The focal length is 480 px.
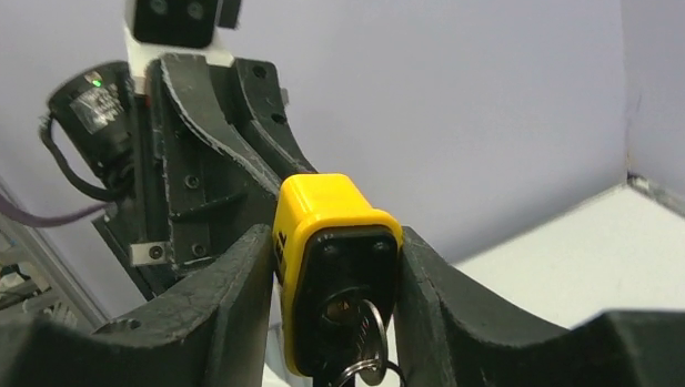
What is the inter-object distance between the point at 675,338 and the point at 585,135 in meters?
0.999

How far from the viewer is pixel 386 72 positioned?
75.2cm

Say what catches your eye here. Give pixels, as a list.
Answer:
- ring (368,370)

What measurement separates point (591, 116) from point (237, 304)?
3.169 feet

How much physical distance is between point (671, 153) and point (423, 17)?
1.722ft

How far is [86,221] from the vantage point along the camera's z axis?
70.9 centimetres

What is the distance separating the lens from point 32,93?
0.620 meters

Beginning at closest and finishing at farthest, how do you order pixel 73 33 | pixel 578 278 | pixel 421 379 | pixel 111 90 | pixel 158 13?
pixel 421 379 → pixel 158 13 → pixel 111 90 → pixel 73 33 → pixel 578 278

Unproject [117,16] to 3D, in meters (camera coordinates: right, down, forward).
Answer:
(-0.289, -0.228, 0.605)

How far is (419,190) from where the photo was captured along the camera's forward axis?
874 mm

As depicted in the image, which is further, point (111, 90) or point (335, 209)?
point (111, 90)

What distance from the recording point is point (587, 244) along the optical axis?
0.865m

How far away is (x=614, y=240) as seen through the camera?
33.58 inches

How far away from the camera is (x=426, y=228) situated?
0.922m

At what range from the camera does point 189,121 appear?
0.190 m

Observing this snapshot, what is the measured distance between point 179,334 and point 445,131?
80.1 cm

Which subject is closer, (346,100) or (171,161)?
(171,161)

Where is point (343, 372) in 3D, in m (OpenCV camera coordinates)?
(0.000, 0.043, 0.118)
